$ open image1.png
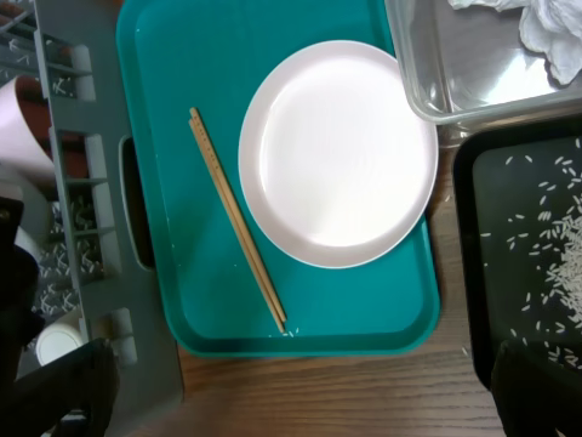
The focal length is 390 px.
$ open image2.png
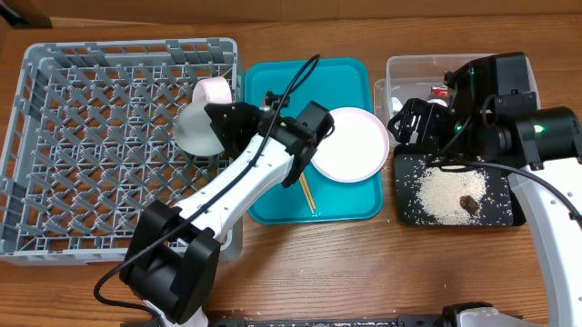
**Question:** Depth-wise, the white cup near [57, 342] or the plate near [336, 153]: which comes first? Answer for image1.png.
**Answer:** The plate

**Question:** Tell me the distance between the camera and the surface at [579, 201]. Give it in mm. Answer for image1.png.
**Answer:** 263 mm

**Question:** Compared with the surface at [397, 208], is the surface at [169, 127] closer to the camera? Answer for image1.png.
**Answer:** Nope

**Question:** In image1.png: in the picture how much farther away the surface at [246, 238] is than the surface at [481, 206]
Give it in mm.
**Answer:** 107 mm

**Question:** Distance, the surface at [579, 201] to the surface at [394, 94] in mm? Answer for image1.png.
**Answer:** 155 mm

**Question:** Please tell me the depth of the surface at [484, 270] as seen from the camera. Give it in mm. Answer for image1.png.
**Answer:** 296 mm

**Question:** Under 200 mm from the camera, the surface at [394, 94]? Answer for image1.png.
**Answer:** Nope

